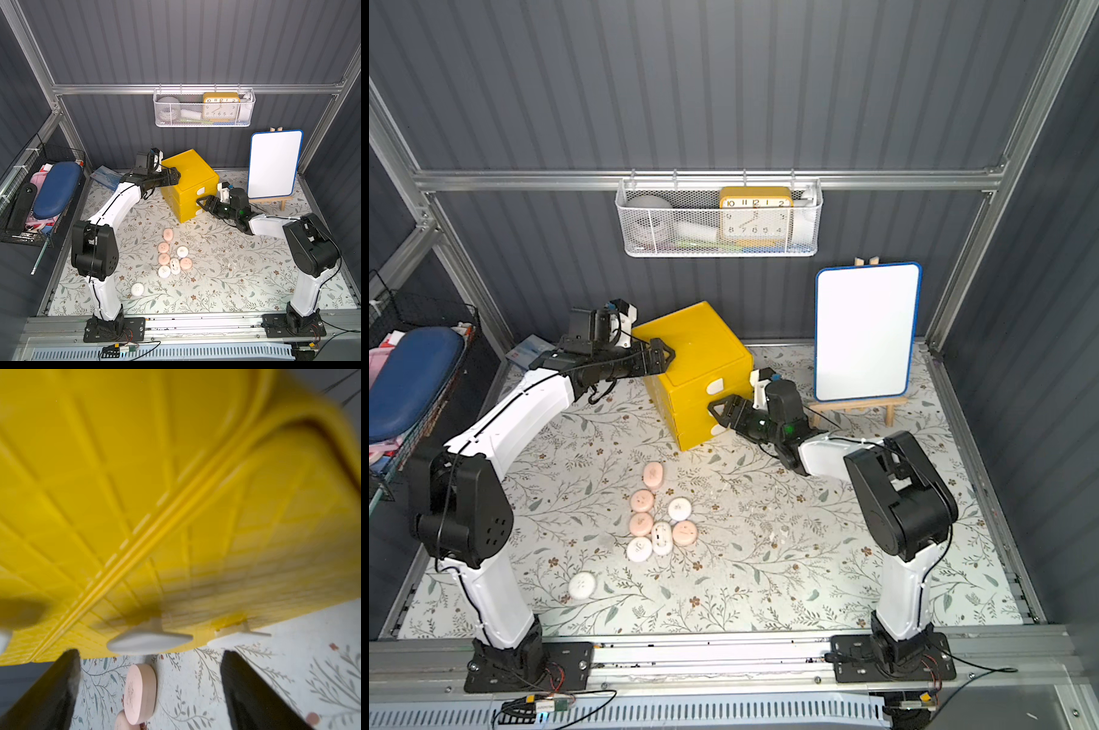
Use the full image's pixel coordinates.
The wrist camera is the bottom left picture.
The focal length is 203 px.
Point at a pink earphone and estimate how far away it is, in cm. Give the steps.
Location: (141, 691)
Edges: (124, 693), (155, 695)
Size in pixels = √((155 − 124)² + (695 − 693)²) = 31 px
True size ≈ 3.9 cm
Distance = focal length × true size / size in pixels = 203 × 3.9 / 31 = 25.5 cm
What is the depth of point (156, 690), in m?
0.249
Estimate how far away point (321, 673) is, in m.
0.129
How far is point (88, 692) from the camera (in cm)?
40.4
